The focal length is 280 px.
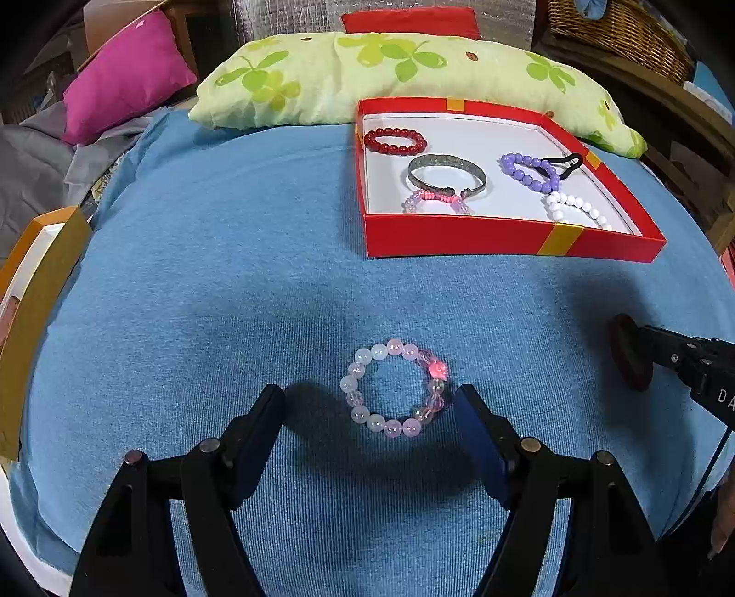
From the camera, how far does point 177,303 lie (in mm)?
160

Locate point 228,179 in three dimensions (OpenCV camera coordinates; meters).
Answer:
(-0.146, -0.142, 0.245)

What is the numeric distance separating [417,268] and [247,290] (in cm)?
10.2

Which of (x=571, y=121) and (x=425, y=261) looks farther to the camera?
(x=571, y=121)

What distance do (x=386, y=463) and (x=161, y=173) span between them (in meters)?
0.467

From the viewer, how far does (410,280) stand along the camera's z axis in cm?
15.5

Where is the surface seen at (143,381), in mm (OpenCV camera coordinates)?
(-139, 41, 131)

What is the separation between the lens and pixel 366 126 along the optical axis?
278 mm

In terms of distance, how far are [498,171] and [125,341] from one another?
1.097 feet

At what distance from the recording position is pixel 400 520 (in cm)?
9.5

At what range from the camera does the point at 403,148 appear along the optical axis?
0.224 meters

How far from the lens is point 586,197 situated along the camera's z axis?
0.195m

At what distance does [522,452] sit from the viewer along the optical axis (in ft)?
0.221

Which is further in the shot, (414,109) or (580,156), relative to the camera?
(414,109)

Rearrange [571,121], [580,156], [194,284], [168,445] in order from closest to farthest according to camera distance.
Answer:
1. [168,445]
2. [194,284]
3. [580,156]
4. [571,121]

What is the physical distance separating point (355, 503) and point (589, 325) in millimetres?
159

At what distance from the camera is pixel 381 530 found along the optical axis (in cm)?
9.3

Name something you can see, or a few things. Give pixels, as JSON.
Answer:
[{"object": "purple bead bracelet", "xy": [528, 171]}, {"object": "magenta cushion", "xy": [123, 77]}, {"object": "black hair tie", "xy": [567, 163]}, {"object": "silver bangle", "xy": [445, 176]}, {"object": "pale pink bead bracelet", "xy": [393, 389]}, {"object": "red bead bracelet", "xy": [395, 140]}]
